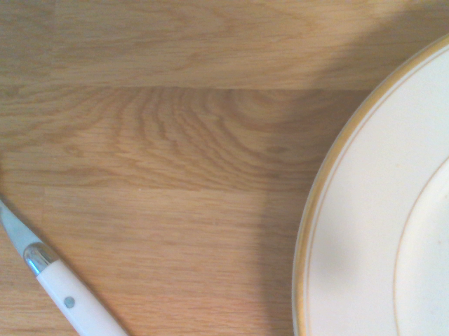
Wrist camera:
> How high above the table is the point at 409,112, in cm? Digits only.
2.3
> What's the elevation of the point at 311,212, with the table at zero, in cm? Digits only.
2.3
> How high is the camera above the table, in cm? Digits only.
20.3
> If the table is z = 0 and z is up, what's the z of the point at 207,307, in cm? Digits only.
0.0
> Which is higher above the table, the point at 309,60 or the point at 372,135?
point at 372,135
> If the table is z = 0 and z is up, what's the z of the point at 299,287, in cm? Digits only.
2.3
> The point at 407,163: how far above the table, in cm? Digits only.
1.9
